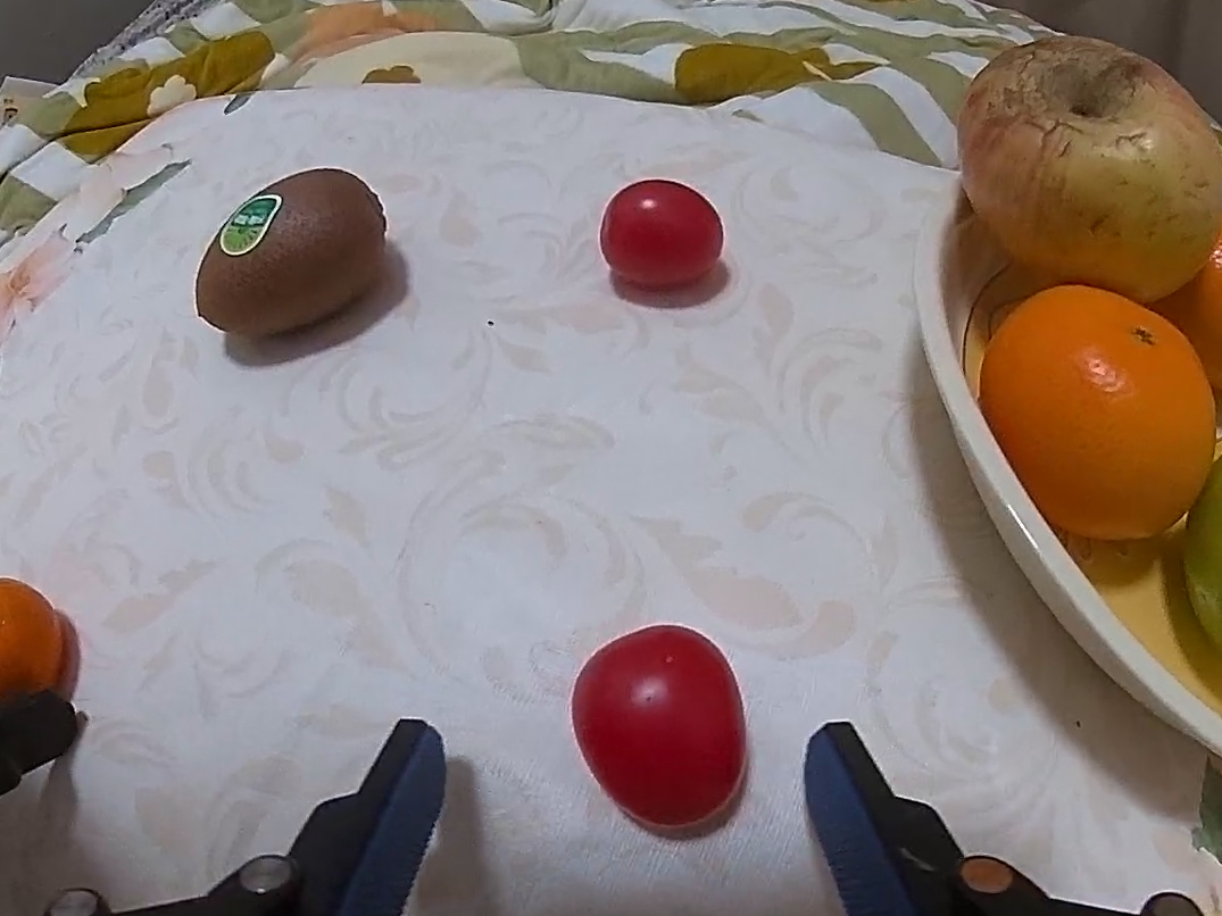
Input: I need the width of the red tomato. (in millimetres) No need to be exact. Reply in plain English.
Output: 29 mm, roughly.
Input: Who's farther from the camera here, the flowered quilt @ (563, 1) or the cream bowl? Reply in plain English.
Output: I'd go with the flowered quilt.
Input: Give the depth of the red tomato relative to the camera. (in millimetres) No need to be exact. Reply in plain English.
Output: The camera is 110 mm from the red tomato.
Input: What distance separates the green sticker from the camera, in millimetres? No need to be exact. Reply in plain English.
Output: 158 mm or so.
